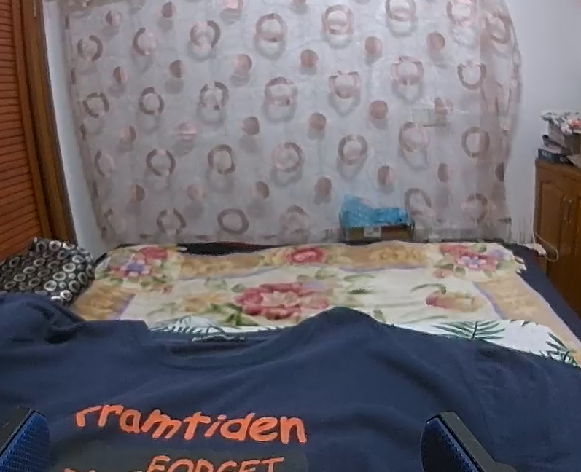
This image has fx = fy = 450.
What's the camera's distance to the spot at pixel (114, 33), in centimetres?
The depth is 199.1 centimetres.
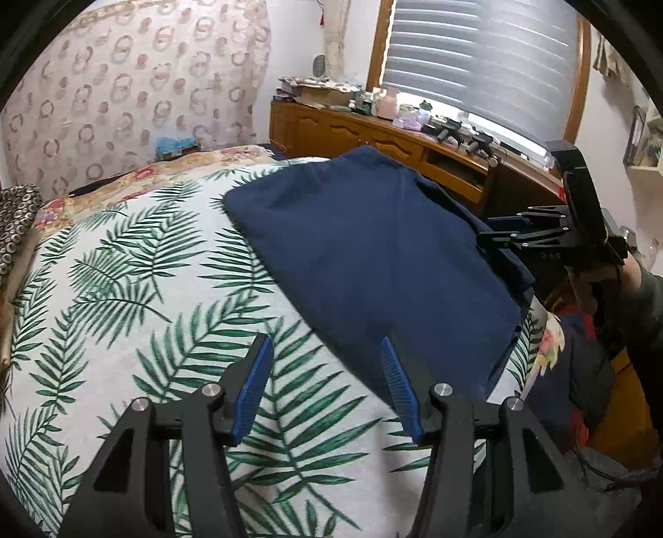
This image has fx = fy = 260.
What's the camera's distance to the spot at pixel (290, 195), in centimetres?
The depth is 29.2 centimetres.
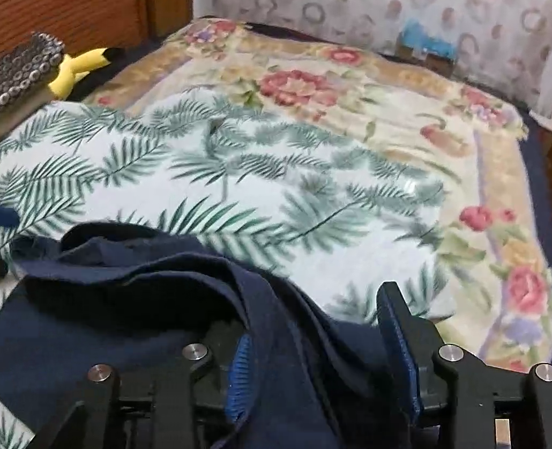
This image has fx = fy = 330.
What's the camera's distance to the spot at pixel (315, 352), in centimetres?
The depth is 12.4 centimetres.
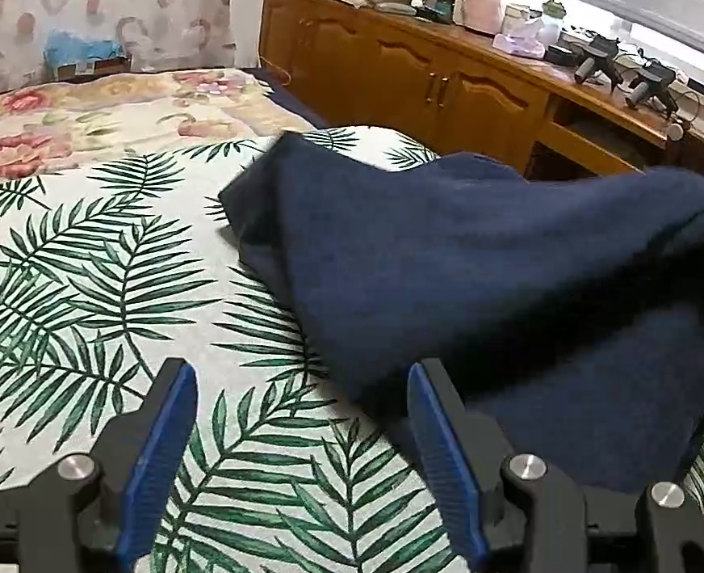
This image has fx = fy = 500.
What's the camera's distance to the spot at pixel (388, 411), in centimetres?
The depth is 23.9 centimetres.
